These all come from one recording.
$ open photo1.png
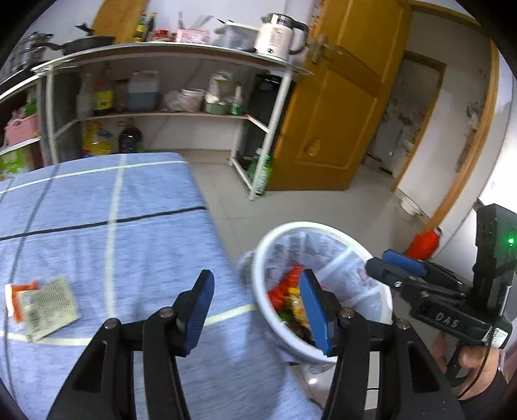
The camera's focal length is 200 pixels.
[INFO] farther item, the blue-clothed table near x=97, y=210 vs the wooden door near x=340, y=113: wooden door
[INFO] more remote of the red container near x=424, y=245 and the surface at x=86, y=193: red container near x=424, y=245
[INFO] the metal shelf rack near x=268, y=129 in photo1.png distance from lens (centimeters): 84.0
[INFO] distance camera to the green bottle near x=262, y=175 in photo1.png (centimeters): 102.3
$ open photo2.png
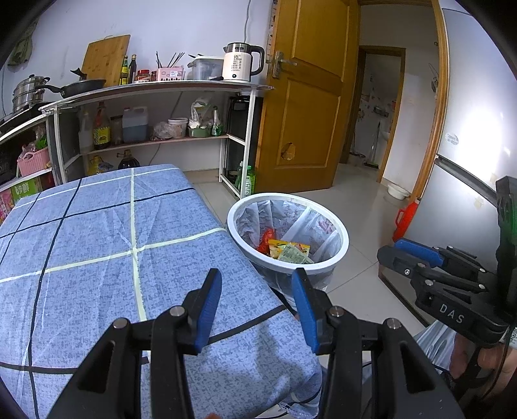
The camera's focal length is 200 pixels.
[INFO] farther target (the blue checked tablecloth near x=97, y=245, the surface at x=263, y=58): surface at x=263, y=58
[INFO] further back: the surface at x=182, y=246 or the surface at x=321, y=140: surface at x=321, y=140
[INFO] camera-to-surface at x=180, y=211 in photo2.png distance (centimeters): 33.2
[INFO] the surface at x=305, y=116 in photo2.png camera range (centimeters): 116.4
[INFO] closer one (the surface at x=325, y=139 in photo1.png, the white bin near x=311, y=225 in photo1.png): white bin near x=311, y=225 in photo1.png
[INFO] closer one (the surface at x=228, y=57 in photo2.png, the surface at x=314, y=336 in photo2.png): surface at x=314, y=336 in photo2.png
